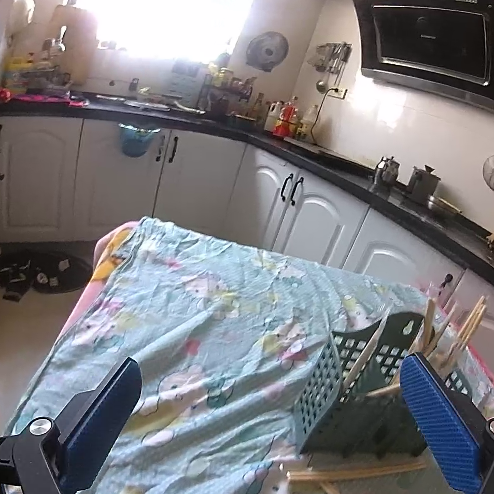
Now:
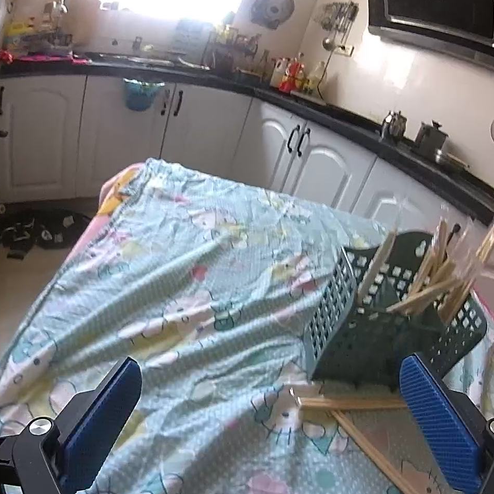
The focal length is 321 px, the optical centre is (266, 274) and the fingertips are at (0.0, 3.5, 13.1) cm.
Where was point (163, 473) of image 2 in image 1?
out of view
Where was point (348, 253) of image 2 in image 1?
[335, 337]
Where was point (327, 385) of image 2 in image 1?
[315, 457]
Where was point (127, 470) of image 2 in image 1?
out of view
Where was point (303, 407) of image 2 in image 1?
[292, 481]
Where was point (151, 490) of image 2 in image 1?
out of view
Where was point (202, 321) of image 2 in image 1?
[196, 399]
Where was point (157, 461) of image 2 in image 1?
out of view
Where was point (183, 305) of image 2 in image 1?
[177, 381]
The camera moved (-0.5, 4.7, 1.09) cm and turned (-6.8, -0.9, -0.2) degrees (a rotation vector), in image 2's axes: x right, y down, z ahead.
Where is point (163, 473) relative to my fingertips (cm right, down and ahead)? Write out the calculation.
Match in image 1: out of view, so can't triangulate
Estimated depth ≈ 19.1 cm
Right of the camera ≈ -7.4 cm
Down from the camera ≈ 14.4 cm
Offset = (right, down, depth) - fingertips = (-7.4, 14.4, 19.1) - (0.0, 3.5, 13.1) = (-7.4, 10.9, 6.0) cm
Is that point where the fingertips would close? no
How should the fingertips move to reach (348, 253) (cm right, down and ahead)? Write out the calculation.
Match in image 1: (335, 337)
Lens distortion: small
With the camera's turn undone = (335, 337) rotated by (6.8, 0.9, 0.2) degrees = (339, 299)
Parallax in y = 299 - 253 = 46 px
Pixels from centre = 299 - 274 = 25 px
Depth = (focal length * move down - pixels from centre * move ahead) / parallax = (321 * 4.7 - 25 * 1.09) / 46 = (1508.7 - 27.25) / 46 = 1481.45 / 46 = 32.2 cm
Right of the camera ≈ 8.4 cm
Down from the camera ≈ -2.2 cm
Offset = (right, down, depth) - fingertips = (8.4, -2.2, 32.2) - (0.0, 3.5, 13.1) = (8.4, -5.7, 19.1) cm
Is that point where the fingertips would close? no
